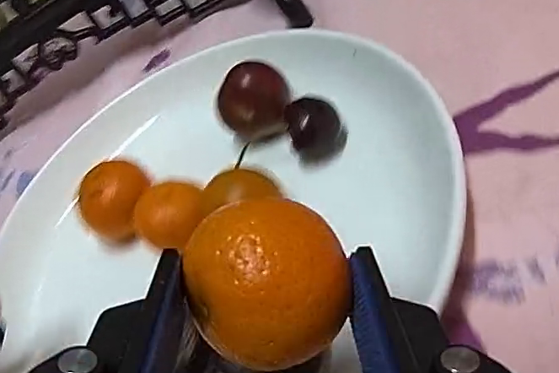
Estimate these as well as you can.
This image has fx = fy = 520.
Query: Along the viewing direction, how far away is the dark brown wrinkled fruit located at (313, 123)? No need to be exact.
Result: About 237 mm
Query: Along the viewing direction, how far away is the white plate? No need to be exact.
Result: About 210 mm
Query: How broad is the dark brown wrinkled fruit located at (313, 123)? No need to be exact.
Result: About 25 mm
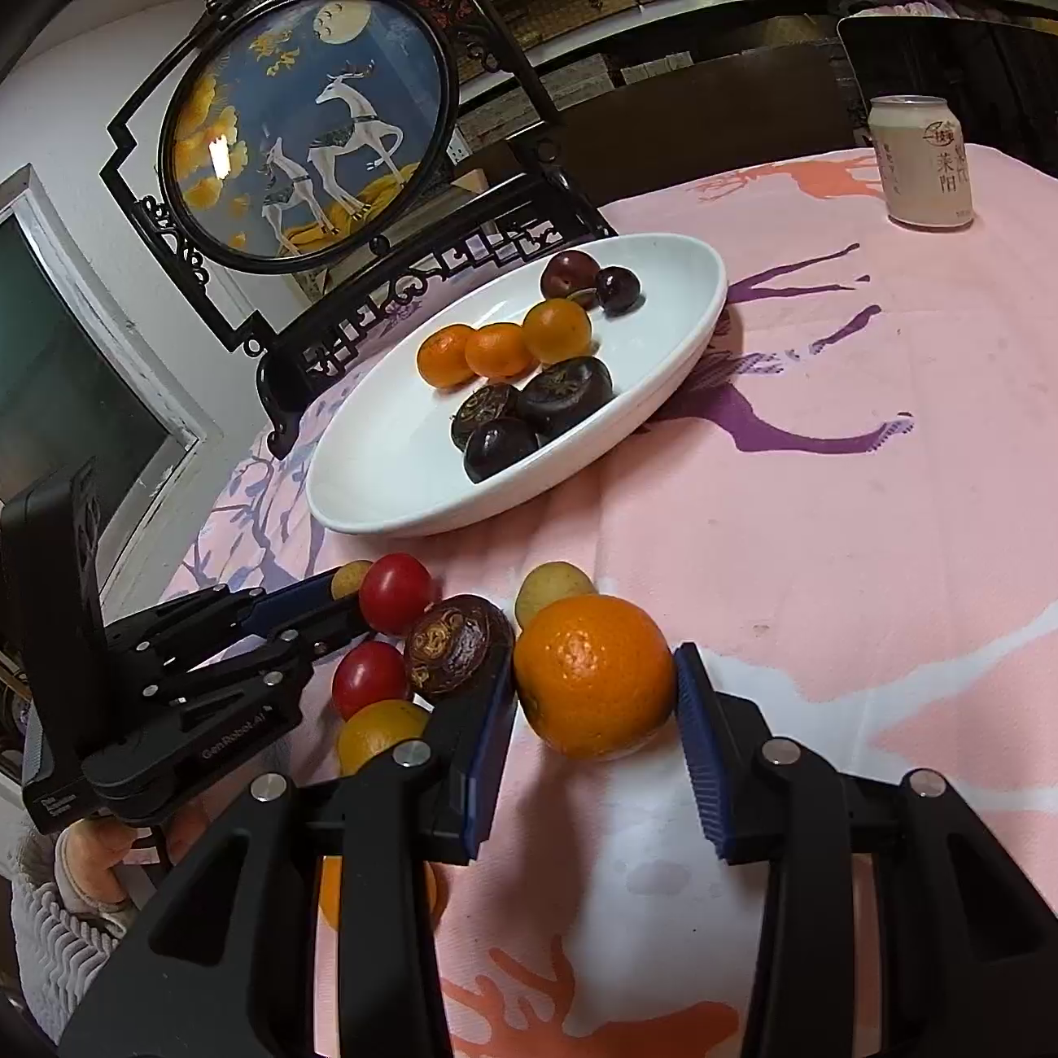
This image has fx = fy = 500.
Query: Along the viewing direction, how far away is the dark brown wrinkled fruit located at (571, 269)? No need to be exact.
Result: About 278 mm
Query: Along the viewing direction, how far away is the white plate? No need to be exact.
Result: About 278 mm
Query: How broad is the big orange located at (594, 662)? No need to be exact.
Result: About 37 mm
